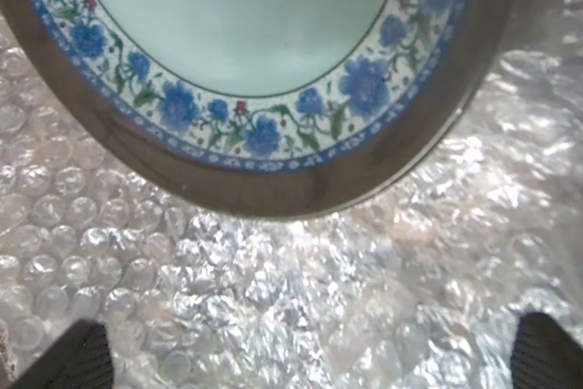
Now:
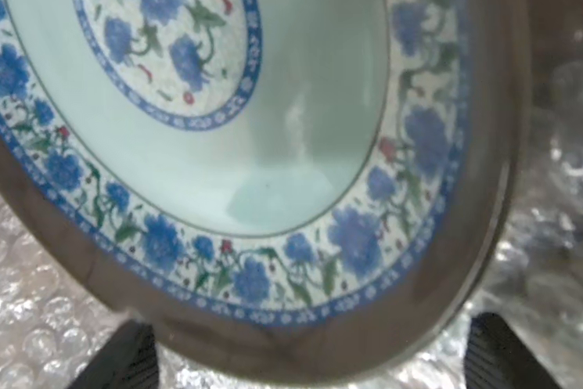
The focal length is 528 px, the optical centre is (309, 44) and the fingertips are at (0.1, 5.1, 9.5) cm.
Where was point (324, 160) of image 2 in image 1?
[342, 18]
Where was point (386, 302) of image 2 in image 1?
[389, 132]
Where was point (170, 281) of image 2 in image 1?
[185, 141]
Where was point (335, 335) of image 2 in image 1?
[339, 170]
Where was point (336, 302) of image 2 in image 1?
[343, 143]
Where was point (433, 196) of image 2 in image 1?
[442, 28]
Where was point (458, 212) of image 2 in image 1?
[463, 35]
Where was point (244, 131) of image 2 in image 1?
out of view
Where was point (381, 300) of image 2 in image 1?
[385, 132]
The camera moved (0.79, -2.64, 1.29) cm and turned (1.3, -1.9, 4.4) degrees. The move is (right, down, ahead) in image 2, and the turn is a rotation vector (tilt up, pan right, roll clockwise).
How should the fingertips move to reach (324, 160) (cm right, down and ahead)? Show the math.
Same point in image 1: (342, 18)
Lens distortion: small
Corrected for the turn = (342, 18) rotated by (-1.3, 1.9, -4.4) degrees = (358, 27)
Parallax in y = 27 − 160 = -133 px
Pixels from centre = 27 − 44 = -17 px
Depth = (focal length × move down − pixels from centre × move ahead) ÷ parallax = (528 × (-2.64) − (-17) × 1.29) ÷ (-133) = (-1393.92 − (-21.93)) ÷ (-133) = -1371.99 ÷ (-133) = 10.3 cm
Right of the camera ≈ 0.3 cm
Down from the camera ≈ 2.1 cm
Offset = (right, down, depth) − fingertips = (0.3, 2.1, 10.3) − (0.1, 5.1, 9.5) = (0.2, -3.0, 0.8) cm
If I closed now, would that point be between the fingertips? no
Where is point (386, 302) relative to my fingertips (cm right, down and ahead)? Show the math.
Same point in image 1: (389, 132)
Lens distortion: small
Corrected for the turn = (389, 132) rotated by (-1.3, 1.9, -4.4) degrees = (414, 138)
Parallax in y = 138 − 302 = -164 px
Pixels from centre = 138 − 44 = 94 px
Depth = (focal length × move down − pixels from centre × move ahead) ÷ parallax = (528 × (-2.64) − 94 × 1.29) ÷ (-164) = (-1393.92 − 121.26) ÷ (-164) = -1515.18 ÷ (-164) = 9.2 cm
Right of the camera ≈ 1.3 cm
Down from the camera ≈ 4.2 cm
Offset = (right, down, depth) − fingertips = (1.3, 4.2, 9.2) − (0.1, 5.1, 9.5) = (1.2, -0.9, -0.3) cm
If I closed now, would that point be between the fingertips? yes
